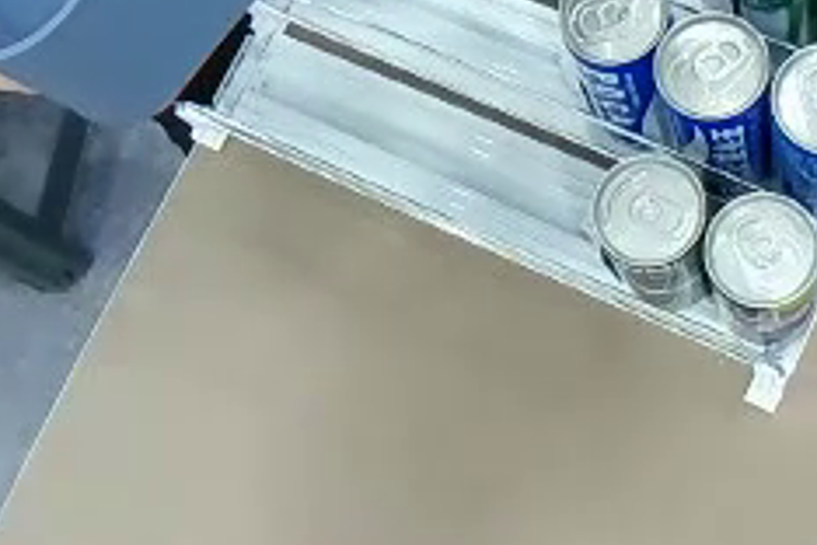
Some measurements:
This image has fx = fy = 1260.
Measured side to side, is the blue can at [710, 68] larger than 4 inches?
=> No
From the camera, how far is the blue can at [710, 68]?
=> Roughly 55.1 centimetres
